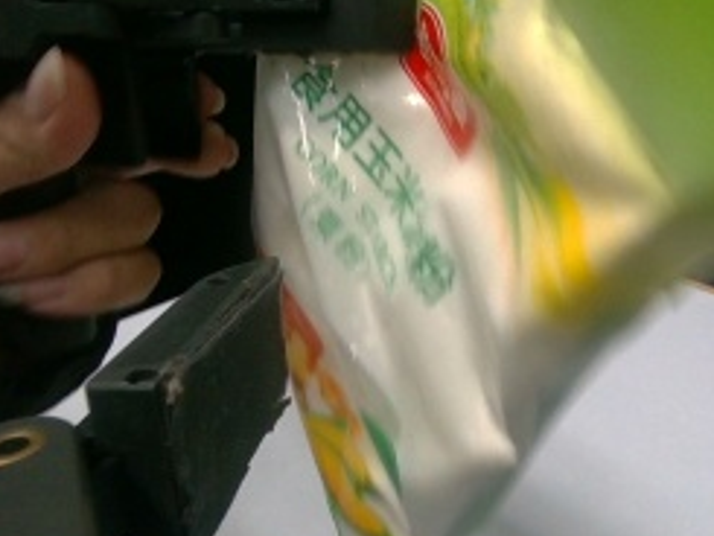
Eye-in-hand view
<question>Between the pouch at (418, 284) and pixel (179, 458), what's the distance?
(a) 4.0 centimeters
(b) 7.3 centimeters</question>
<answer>b</answer>
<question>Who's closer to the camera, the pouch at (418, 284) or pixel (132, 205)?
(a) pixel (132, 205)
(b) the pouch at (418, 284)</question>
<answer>b</answer>
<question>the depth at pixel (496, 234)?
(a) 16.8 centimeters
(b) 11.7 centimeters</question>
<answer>b</answer>
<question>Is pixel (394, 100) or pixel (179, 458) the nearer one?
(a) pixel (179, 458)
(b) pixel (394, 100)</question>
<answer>a</answer>
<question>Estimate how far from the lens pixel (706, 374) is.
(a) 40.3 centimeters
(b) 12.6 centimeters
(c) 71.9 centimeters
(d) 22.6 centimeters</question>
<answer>a</answer>
